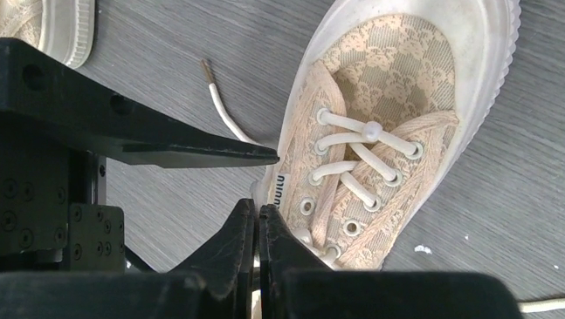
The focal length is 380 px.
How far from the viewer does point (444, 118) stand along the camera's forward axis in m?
0.172

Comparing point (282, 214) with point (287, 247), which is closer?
point (287, 247)

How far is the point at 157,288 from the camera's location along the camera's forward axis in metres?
0.033

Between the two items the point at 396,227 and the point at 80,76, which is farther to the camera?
the point at 396,227

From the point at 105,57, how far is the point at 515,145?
319mm

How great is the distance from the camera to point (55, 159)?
0.131 metres

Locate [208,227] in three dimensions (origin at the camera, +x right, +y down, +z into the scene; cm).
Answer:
(-6.5, 5.9, 32.8)

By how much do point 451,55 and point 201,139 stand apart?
0.363ft

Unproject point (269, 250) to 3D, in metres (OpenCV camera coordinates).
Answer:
(-0.003, 0.022, 0.091)

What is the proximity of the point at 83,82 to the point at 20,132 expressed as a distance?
25mm

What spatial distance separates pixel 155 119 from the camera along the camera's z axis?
0.475ft

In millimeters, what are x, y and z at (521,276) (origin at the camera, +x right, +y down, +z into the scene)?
(136, 67, 219)

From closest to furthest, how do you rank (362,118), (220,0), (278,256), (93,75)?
(278,256)
(362,118)
(220,0)
(93,75)

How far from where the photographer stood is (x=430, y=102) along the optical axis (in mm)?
175

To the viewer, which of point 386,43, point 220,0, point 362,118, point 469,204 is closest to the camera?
point 386,43

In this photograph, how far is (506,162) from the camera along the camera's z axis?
0.679ft

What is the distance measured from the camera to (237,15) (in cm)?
25.8

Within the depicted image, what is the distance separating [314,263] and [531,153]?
0.559 feet

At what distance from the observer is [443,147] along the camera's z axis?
0.176 m

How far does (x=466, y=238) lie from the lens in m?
0.228

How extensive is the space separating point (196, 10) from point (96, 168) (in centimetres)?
15.2

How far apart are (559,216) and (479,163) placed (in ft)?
0.153
